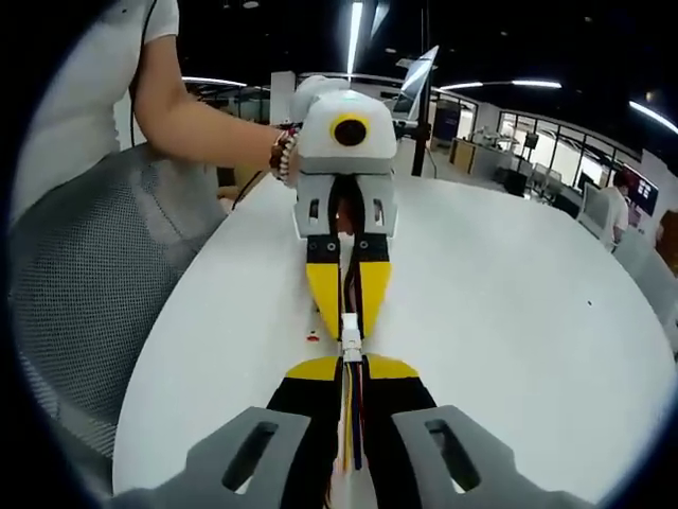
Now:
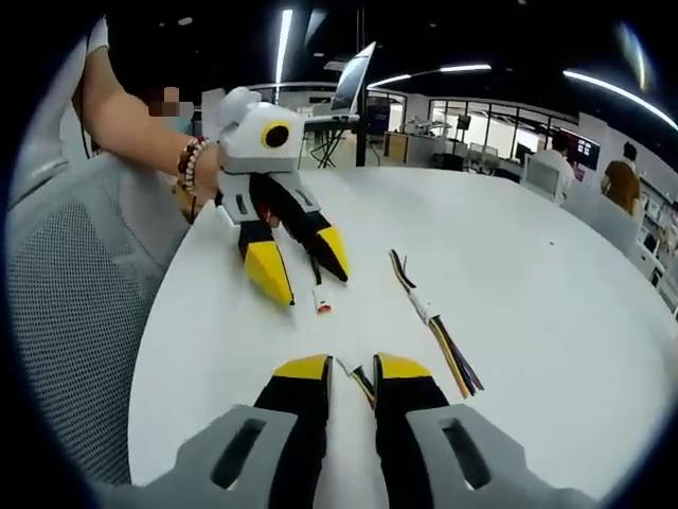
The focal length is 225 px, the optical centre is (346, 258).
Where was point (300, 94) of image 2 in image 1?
[371, 87]
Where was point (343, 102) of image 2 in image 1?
[406, 105]
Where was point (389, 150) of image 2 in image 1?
[455, 157]
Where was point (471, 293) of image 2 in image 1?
[480, 356]
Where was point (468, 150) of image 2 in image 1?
[533, 170]
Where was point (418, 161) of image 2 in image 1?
[482, 174]
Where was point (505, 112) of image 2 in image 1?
[573, 137]
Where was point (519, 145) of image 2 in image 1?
[583, 174]
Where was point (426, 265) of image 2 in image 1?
[444, 312]
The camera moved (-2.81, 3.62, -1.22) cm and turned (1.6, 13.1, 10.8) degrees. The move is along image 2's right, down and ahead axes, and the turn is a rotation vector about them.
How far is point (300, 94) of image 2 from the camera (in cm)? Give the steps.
Match in image 1: (371, 87)
Lens distortion: too large to triangulate
Estimated depth ≈ 485.2 cm
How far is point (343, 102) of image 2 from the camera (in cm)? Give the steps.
Match in image 1: (406, 105)
Lens distortion: too large to triangulate
Estimated depth ≈ 59.3 cm
